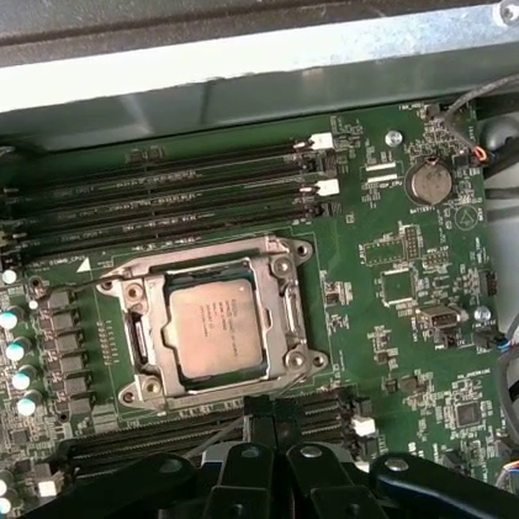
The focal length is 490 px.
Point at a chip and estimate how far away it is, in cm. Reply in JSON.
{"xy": [212, 333], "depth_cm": 22.6}
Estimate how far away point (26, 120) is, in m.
0.166
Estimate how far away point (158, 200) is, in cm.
22.5
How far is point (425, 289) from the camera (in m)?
0.244
